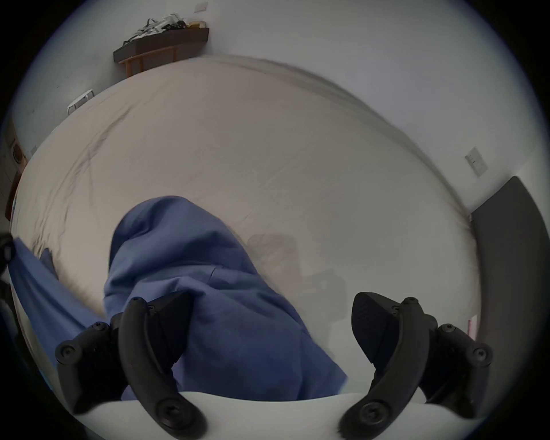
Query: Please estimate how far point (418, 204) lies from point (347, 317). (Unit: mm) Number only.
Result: 339
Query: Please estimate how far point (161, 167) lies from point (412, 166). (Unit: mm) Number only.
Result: 658
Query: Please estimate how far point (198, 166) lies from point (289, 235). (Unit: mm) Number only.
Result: 146
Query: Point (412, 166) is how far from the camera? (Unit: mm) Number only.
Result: 396
